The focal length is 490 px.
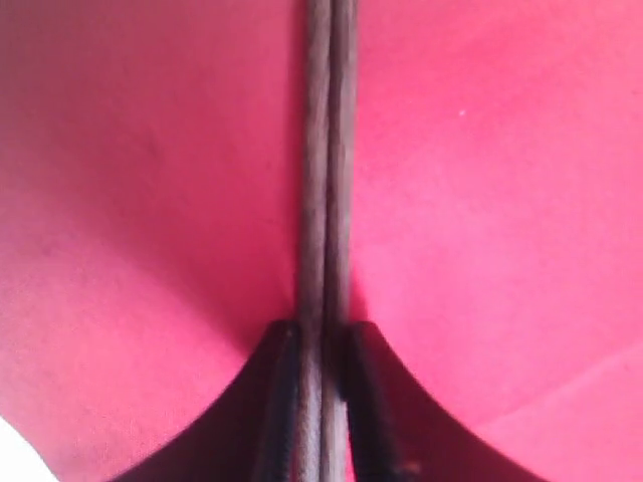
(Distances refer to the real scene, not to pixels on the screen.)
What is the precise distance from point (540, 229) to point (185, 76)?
90 mm

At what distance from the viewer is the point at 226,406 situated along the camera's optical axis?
8.0 cm

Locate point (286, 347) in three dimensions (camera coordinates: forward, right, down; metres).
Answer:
(0.101, -0.007, 0.026)

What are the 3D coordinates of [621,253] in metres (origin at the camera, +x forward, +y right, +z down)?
(0.126, 0.076, 0.008)

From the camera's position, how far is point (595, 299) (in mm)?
129

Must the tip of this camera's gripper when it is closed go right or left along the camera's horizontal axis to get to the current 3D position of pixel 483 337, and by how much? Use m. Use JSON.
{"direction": "right", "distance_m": 0.043}

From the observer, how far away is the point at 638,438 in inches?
5.35

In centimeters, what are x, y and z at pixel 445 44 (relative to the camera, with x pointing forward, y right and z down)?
(11.0, 2.8, -3.9)

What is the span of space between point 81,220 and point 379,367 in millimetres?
73

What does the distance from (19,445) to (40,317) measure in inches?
1.43

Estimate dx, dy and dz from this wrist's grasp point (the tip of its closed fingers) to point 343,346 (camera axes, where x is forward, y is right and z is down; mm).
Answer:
(3, 6, -1)

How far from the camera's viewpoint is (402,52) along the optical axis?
110 millimetres

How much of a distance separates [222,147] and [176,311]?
42 millimetres

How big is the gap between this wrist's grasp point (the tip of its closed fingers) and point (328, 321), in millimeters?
8

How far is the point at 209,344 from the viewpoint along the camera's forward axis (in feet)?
0.404

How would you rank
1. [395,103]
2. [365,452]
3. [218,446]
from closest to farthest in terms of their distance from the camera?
[218,446] < [365,452] < [395,103]

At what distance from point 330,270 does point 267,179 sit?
26 millimetres

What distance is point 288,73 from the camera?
111 mm

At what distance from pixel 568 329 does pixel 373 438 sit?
0.076 m

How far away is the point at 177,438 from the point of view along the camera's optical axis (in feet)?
0.234

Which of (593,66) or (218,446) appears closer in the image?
(218,446)

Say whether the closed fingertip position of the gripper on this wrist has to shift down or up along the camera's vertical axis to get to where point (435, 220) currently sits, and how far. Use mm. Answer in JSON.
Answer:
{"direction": "up", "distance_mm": 32}

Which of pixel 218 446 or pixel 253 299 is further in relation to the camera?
pixel 253 299

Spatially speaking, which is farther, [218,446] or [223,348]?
[223,348]

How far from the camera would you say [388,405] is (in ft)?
0.265

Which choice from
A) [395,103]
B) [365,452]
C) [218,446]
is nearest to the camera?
[218,446]

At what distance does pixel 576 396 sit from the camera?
0.134 m
